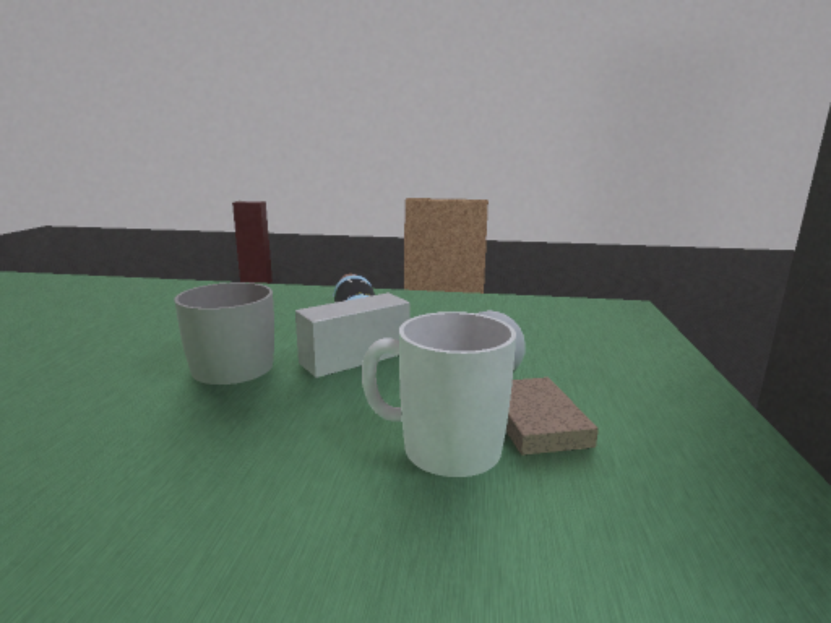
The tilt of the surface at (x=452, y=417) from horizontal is 88°.
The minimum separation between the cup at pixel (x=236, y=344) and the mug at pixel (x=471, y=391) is 5 inches.
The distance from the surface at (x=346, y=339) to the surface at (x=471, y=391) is 8 inches.
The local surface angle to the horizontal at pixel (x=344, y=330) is 90°.
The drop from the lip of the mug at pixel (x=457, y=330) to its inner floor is 3 inches.
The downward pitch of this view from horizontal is 18°.
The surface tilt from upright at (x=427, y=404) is 2°.
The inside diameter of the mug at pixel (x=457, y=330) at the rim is 3 inches.
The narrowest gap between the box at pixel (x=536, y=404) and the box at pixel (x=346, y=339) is 5 inches.
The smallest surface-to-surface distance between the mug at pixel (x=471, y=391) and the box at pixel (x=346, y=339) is 4 inches.
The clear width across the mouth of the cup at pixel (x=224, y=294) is 3 inches.
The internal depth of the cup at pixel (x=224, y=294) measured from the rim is 3 inches.
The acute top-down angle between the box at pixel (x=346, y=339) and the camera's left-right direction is 35°.
